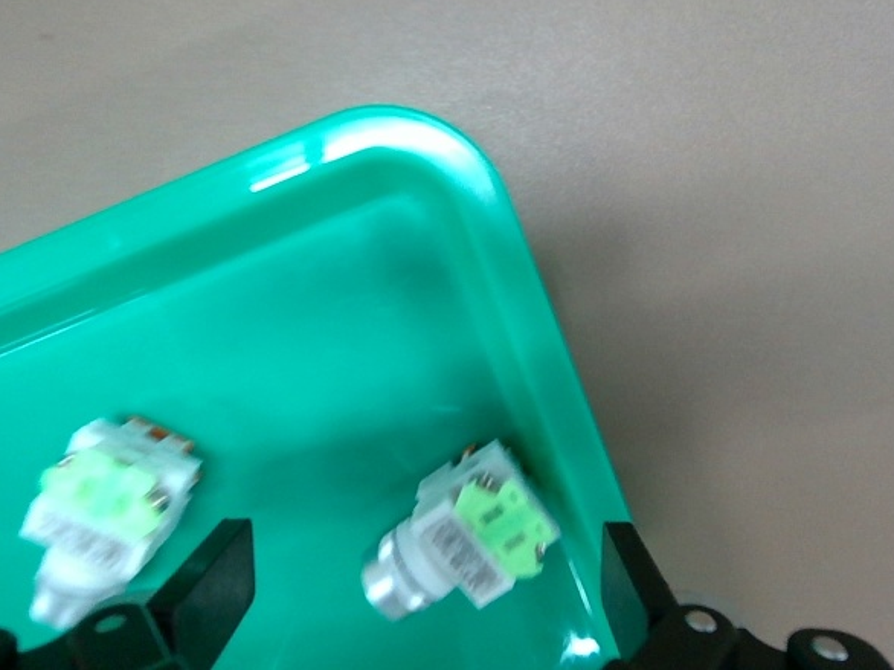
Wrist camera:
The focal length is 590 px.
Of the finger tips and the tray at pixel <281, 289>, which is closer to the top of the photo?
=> the tray at pixel <281, 289>
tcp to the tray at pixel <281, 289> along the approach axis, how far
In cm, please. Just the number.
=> 4.1
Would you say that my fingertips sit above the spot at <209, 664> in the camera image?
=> yes
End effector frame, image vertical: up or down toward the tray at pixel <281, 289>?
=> up
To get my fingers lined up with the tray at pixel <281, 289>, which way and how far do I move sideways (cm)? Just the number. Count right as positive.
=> -5.2
